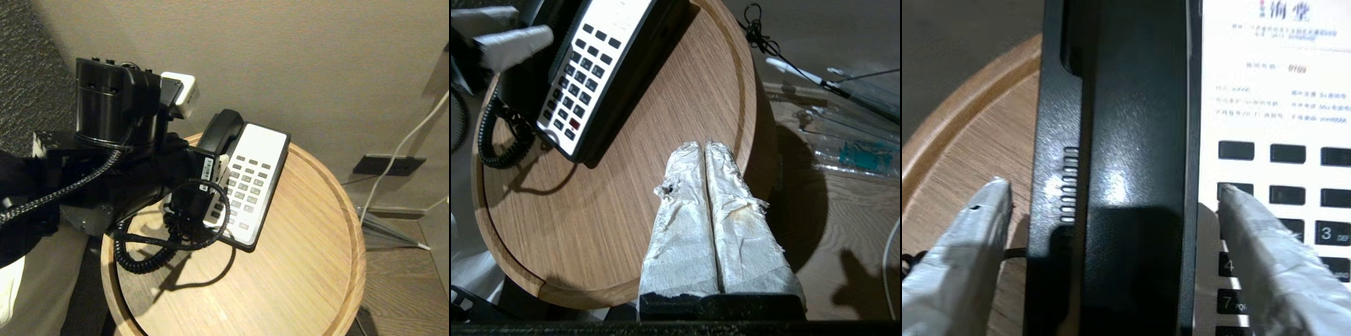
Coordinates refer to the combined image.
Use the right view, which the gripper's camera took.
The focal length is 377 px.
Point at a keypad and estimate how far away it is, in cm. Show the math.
Position in the image: (1286, 196)
Edges: (1269, 195), (1305, 195)
Span in the image = 1305 - 1269 = 36 px
Real span ≈ 1.5 cm
Depth = focal length × real span / span in the image = 377 × 1.5 / 36 = 15.7 cm
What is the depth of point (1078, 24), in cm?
15.7
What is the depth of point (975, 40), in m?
0.331
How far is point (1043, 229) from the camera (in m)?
0.153
